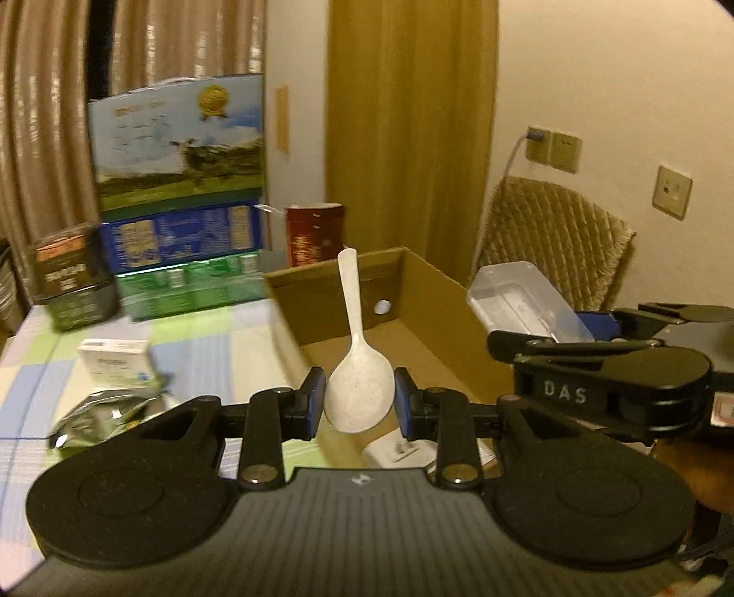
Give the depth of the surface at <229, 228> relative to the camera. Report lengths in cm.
Around 50.4 cm.
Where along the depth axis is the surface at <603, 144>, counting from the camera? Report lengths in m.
0.542 m or so.
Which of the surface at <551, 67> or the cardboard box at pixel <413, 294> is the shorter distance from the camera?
The cardboard box at pixel <413, 294> is closer to the camera.
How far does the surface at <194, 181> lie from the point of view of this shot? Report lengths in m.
0.437 m or so.
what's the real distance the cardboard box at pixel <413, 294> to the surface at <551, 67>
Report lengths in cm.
About 64.0 cm apart.
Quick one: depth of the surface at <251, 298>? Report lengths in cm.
Close to 58.1 cm.
